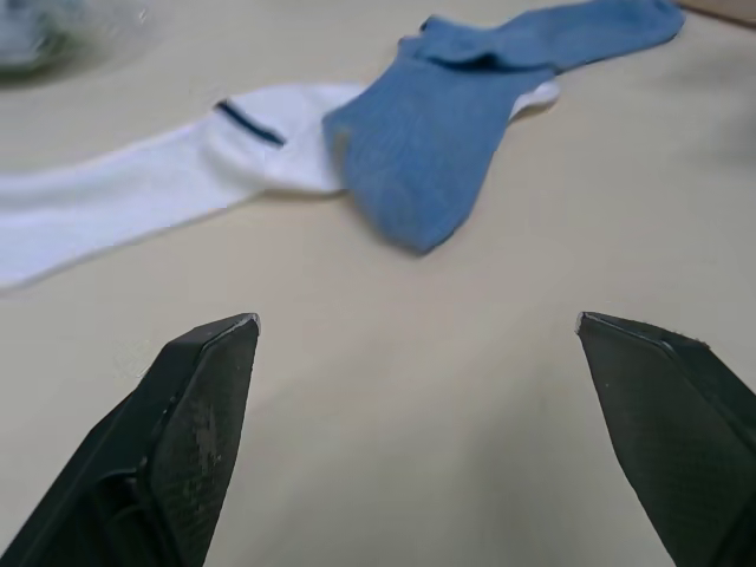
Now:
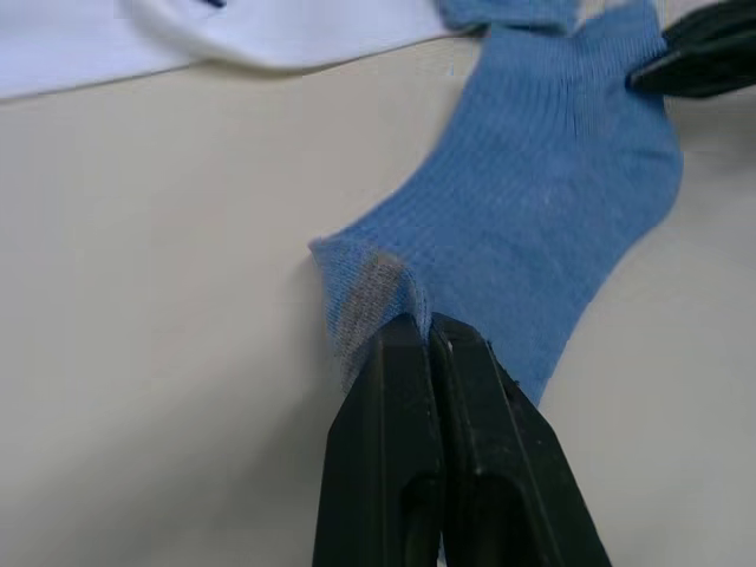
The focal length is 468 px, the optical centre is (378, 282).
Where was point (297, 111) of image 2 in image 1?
[357, 224]
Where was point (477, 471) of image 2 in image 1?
on the gripper
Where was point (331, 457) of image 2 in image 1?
on the gripper
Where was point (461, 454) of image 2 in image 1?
on the gripper
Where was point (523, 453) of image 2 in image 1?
on the gripper
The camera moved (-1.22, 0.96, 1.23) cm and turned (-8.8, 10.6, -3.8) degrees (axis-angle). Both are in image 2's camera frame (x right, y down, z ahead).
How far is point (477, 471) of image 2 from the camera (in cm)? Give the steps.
In image 1: it moves with the camera, so can't triangulate
Depth ≈ 5.7 cm
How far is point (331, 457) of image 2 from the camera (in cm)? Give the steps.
In image 1: it moves with the camera, so can't triangulate
Depth ≈ 6.2 cm
